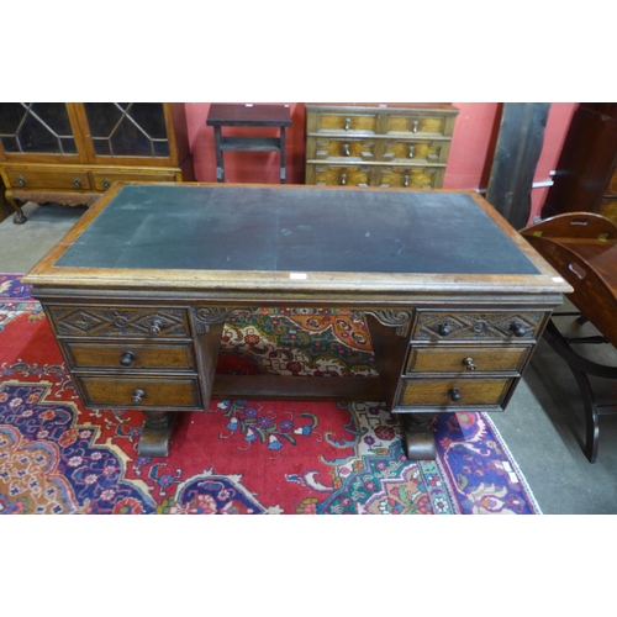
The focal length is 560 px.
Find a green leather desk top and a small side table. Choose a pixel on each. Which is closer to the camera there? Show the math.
Green leather desk top: pixel (294, 230), depth ≈ 187.3 cm
Small side table: pixel (248, 120), depth ≈ 296.8 cm
Compare the depths: 187.3 < 296.8
Closer to the camera: green leather desk top
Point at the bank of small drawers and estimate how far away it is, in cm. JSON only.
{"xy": [378, 144], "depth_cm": 309.4}
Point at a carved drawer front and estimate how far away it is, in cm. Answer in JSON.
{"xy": [119, 322], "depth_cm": 170.3}
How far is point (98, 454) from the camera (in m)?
2.067
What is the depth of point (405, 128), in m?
3.066
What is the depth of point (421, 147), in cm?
311.6
